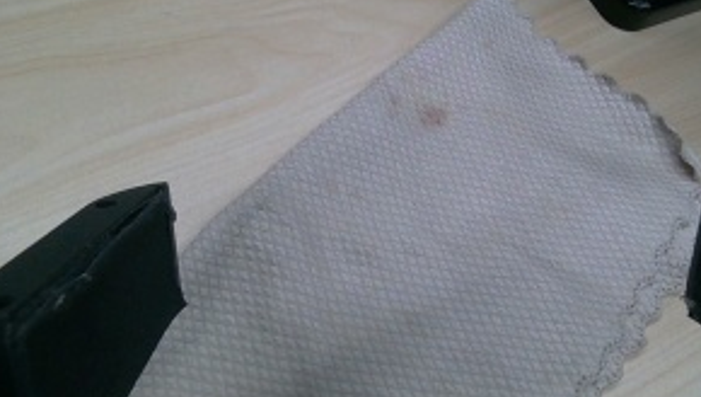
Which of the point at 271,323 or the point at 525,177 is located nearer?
the point at 271,323

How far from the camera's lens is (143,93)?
185 millimetres

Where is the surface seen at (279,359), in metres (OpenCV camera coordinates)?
(-0.020, 0.046, 0.153)

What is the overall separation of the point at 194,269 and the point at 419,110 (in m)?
0.10

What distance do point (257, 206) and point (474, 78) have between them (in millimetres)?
97

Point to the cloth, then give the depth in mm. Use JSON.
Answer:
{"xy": [441, 272], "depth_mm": 167}

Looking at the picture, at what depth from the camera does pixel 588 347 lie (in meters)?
0.16

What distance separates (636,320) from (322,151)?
0.12 meters

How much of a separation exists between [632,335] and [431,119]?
9.8 centimetres

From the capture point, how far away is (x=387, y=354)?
0.15 meters

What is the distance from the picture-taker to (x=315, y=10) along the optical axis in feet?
0.68

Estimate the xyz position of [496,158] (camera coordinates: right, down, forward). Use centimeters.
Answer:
(5.3, -1.5, 18.7)

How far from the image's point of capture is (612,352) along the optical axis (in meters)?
0.16

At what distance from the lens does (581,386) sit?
0.16 meters

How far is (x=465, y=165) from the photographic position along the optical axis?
185mm

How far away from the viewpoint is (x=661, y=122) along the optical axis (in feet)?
0.65

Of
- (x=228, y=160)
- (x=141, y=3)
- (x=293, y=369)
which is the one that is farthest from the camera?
(x=141, y=3)

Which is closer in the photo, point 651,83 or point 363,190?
point 363,190
